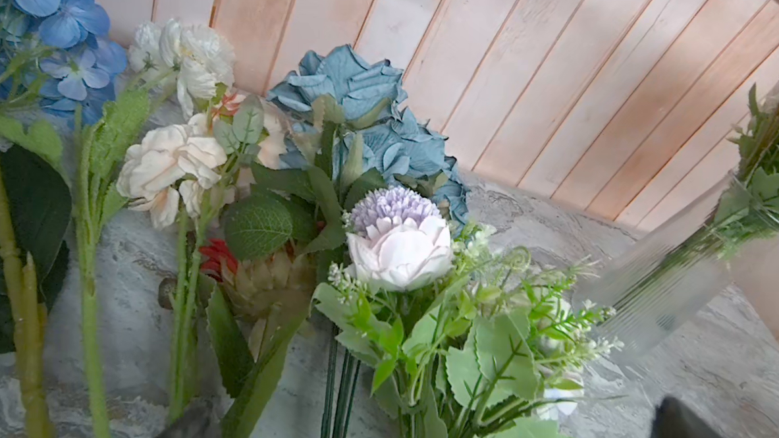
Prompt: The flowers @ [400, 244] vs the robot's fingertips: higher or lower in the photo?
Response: higher

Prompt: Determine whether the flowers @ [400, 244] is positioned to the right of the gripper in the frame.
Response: no

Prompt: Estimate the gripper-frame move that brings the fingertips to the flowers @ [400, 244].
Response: 0.013 m left, 0.041 m down, 0.121 m forward

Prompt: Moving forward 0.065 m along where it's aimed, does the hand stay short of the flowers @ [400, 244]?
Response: yes

